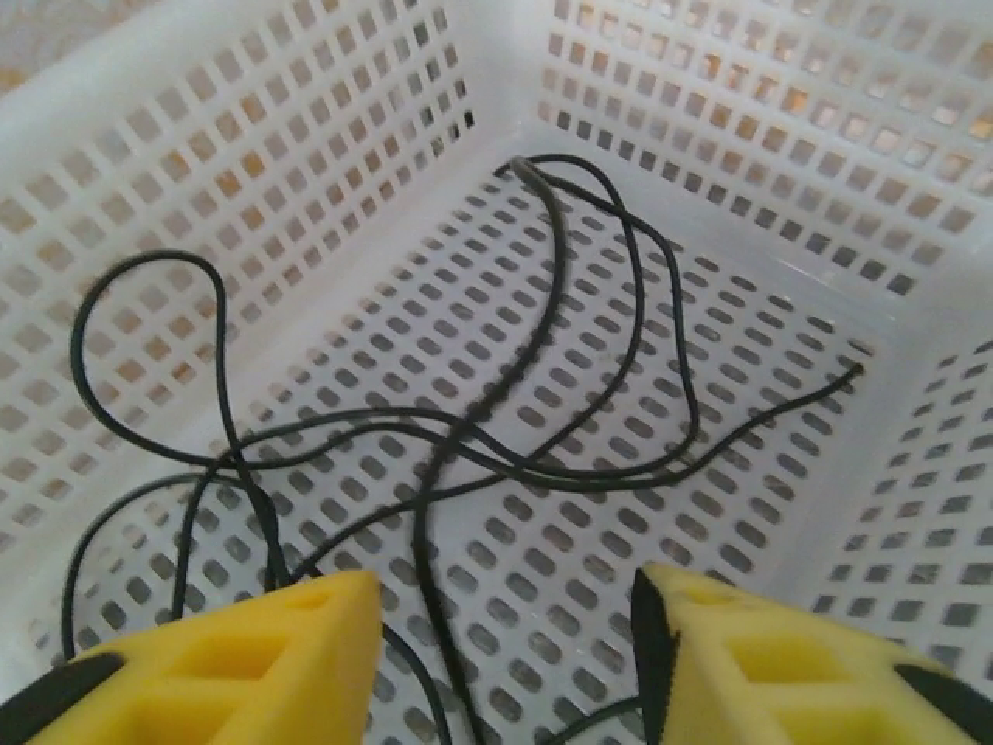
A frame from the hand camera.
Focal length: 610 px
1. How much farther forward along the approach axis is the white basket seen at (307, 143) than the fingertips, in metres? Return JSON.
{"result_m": 0.154}
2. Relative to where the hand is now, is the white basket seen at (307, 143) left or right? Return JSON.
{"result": "left"}
